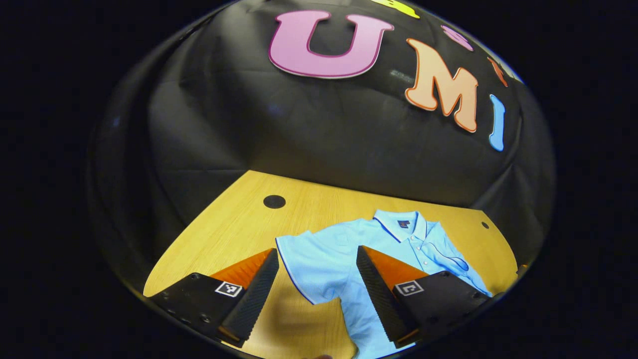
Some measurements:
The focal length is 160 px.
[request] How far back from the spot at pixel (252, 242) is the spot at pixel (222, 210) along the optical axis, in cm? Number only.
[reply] 4.8
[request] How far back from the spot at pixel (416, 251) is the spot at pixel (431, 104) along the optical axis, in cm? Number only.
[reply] 5.1
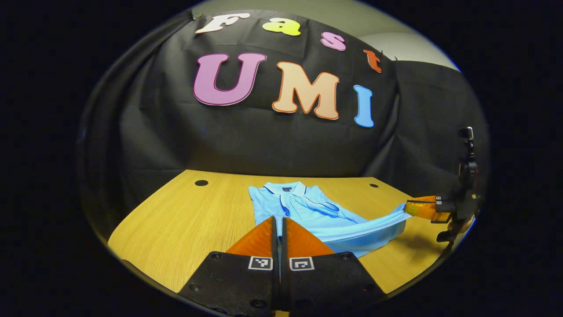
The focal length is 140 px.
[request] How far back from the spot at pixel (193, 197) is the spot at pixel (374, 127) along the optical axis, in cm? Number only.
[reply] 32.6
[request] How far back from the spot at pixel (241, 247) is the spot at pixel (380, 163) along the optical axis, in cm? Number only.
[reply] 68.8
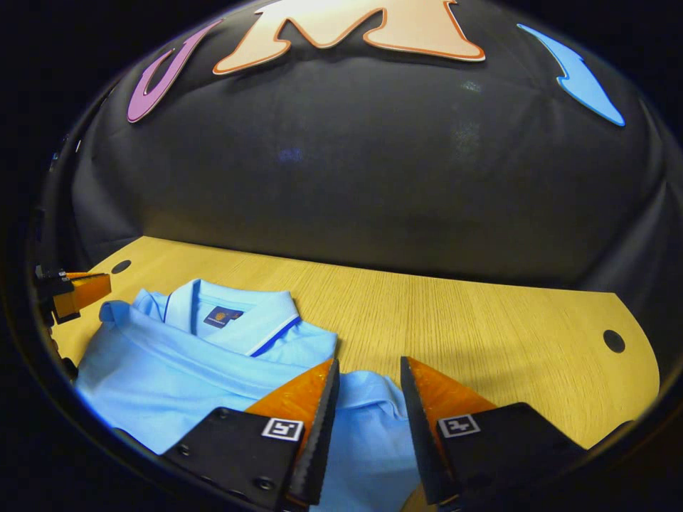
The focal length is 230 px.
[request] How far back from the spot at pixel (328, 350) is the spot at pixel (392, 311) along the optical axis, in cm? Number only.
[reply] 5.1
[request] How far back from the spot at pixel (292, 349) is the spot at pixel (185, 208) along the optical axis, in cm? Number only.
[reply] 15.1
